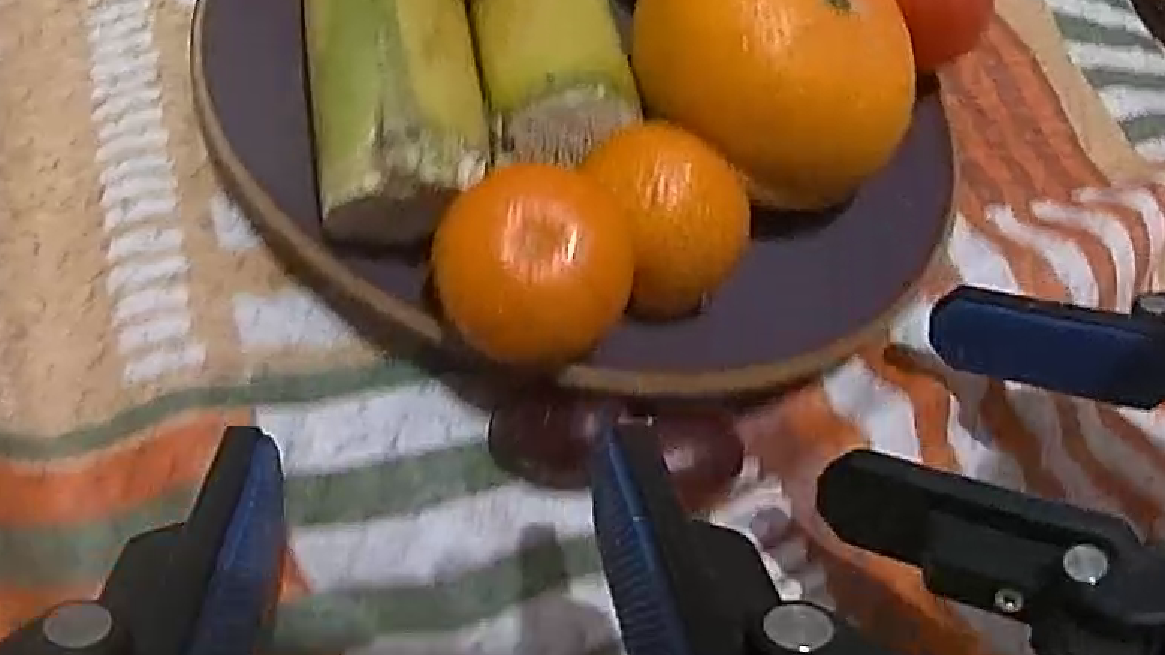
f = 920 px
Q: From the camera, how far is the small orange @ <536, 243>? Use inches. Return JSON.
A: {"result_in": 5.9}
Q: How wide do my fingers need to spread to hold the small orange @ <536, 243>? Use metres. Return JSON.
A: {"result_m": 0.034}
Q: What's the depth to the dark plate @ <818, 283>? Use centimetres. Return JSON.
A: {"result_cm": 19.0}
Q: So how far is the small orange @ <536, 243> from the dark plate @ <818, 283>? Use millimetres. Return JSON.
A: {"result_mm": 80}
